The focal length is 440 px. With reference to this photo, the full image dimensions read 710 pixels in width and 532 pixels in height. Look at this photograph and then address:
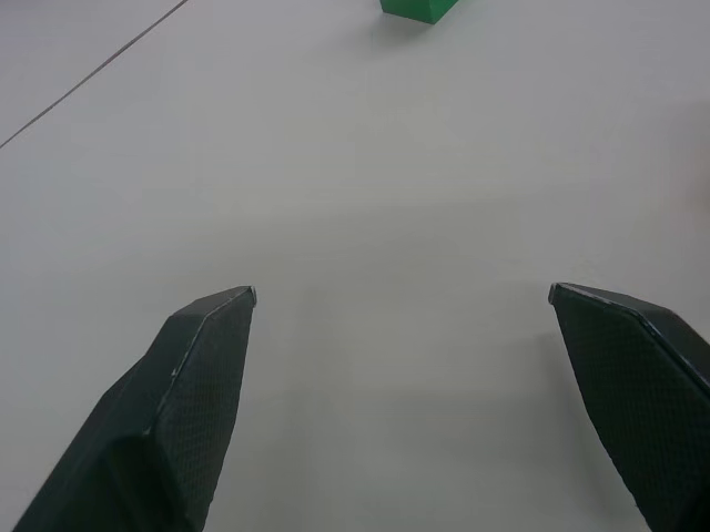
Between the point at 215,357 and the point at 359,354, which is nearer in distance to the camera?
the point at 215,357

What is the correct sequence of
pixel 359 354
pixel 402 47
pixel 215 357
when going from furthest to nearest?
pixel 402 47
pixel 359 354
pixel 215 357

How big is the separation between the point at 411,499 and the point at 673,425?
5.1 centimetres

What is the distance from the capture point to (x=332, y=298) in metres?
0.12

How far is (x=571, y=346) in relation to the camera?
3.55 inches

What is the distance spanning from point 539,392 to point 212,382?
0.07 meters

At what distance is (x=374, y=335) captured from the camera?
0.11 metres

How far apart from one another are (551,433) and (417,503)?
0.03m

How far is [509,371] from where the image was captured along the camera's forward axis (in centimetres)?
9.8

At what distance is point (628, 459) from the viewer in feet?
0.24

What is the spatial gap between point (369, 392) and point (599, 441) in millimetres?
49

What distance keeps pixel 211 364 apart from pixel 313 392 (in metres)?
0.04

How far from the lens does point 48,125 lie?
0.814ft

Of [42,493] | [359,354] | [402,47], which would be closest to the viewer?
[42,493]

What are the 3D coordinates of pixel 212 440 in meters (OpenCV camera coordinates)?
(-0.024, 0.029, 0.072)

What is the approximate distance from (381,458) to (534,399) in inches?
1.40

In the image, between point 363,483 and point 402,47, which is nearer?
point 363,483

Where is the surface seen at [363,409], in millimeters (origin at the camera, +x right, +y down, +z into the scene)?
(2, 34, 104)

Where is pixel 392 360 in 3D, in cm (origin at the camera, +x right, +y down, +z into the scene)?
(0.9, 2.3, 10.9)

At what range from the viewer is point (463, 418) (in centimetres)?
9.6

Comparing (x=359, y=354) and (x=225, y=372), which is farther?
(x=359, y=354)

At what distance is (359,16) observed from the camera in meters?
0.19

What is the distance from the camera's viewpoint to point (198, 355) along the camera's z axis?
0.07 metres
